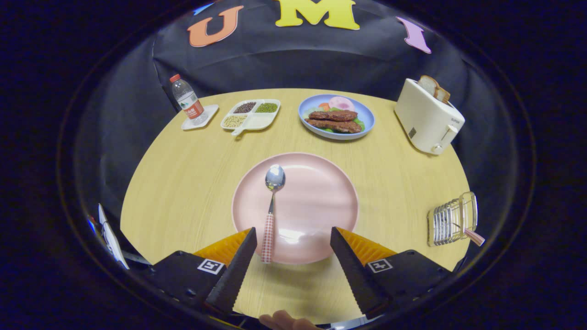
the worktop @ 183,192 camera distance: 25 centimeters
distance from pixel 315,145 to the worktop @ 183,192: 33 centimeters
camera range to pixel 315,145: 33 centimeters
pixel 280,122 vs pixel 393,189 farther: pixel 280,122
depth at the pink plate @ 320,202: 24 centimeters
